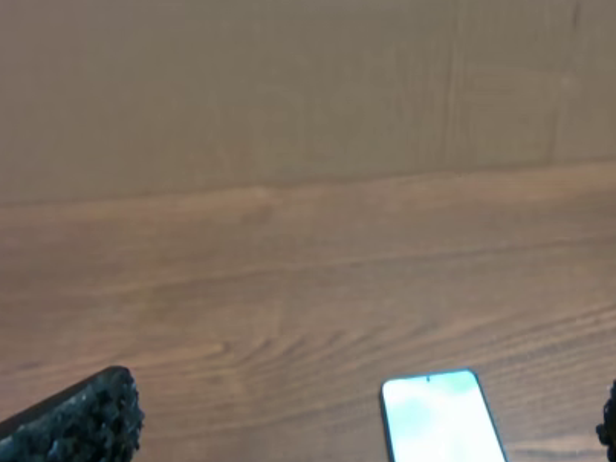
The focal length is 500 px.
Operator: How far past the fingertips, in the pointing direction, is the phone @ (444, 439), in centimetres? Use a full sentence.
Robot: Moving straight along its axis, the tool tip reaches the level of the phone @ (444, 439) after 16.8 centimetres.
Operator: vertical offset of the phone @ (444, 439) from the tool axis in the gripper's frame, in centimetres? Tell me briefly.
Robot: Move the gripper 21.3 centimetres down.
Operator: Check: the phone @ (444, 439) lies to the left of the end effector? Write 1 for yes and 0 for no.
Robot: 0
